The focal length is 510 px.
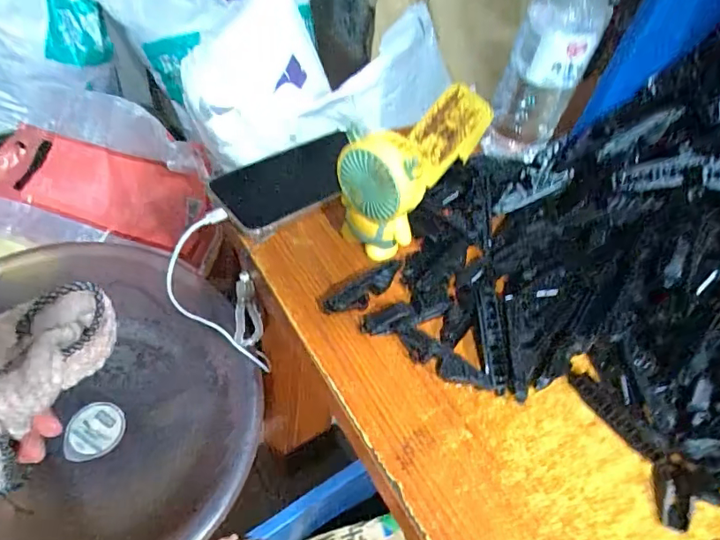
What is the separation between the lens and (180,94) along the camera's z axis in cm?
99.6

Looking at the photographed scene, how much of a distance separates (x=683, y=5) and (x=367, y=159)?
12.09 inches

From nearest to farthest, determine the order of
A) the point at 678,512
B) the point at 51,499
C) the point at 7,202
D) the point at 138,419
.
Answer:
the point at 678,512 < the point at 51,499 < the point at 138,419 < the point at 7,202

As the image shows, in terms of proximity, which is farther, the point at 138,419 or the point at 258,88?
the point at 258,88

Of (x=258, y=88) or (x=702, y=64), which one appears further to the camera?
(x=258, y=88)

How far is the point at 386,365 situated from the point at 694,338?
0.228 m

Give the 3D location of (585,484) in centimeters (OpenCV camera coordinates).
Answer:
(15.1, 14.4, 34.0)

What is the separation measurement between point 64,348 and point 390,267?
0.783 feet

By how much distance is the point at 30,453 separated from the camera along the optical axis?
288 mm

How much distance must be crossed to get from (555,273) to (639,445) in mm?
138

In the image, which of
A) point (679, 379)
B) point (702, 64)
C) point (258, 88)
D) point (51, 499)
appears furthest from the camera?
point (258, 88)

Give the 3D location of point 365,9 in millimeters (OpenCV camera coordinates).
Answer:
(18, -802, 1555)

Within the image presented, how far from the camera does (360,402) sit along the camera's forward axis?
1.160 feet

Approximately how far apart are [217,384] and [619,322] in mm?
472

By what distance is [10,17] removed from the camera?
0.870 meters

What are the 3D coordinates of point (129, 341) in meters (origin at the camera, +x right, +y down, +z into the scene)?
(-0.289, 0.089, 0.632)

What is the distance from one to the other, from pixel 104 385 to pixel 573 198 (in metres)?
0.572

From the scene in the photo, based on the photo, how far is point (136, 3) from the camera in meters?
0.944

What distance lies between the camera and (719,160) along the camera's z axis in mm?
414

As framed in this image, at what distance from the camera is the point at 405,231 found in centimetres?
42.3

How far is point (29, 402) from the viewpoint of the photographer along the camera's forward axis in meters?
0.265

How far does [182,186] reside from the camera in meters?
0.732

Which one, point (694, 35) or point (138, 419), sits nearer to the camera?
point (694, 35)
